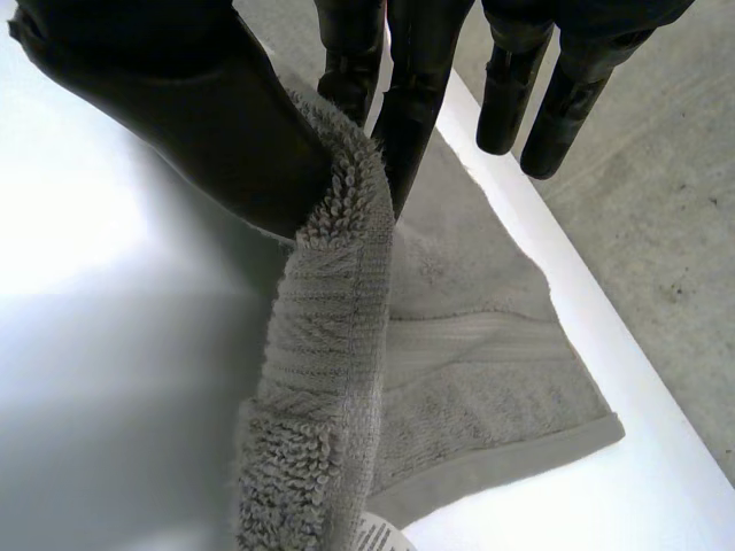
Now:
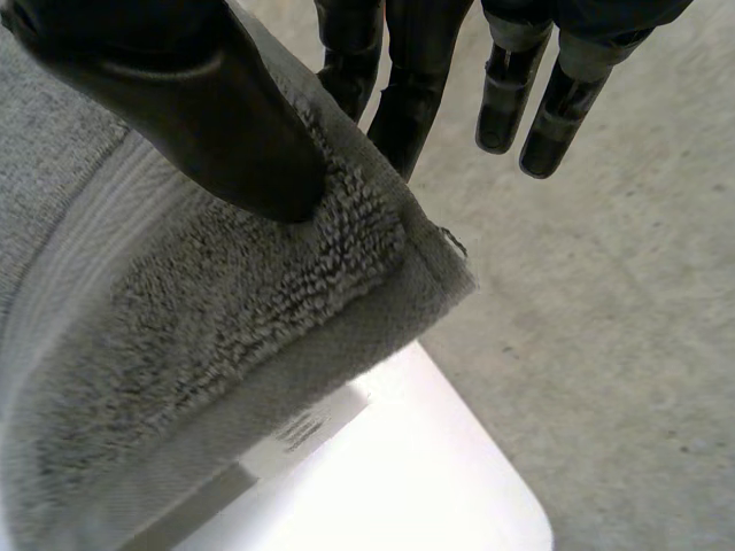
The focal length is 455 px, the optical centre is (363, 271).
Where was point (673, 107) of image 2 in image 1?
out of view
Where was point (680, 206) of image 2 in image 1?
out of view
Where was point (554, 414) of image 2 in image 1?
out of view
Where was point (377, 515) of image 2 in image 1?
out of view
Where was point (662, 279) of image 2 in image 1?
out of view
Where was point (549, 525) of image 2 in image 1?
out of view
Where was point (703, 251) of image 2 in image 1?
out of view
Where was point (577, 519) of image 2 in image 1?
out of view
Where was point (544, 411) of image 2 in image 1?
out of view
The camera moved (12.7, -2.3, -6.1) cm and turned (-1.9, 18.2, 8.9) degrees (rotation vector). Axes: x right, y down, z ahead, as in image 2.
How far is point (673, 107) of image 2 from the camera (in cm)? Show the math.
Match in image 1: out of view, so can't triangulate
Estimated depth ~ 57.1 cm
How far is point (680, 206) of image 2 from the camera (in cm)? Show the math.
Match in image 1: out of view, so can't triangulate
Estimated depth ~ 57.7 cm
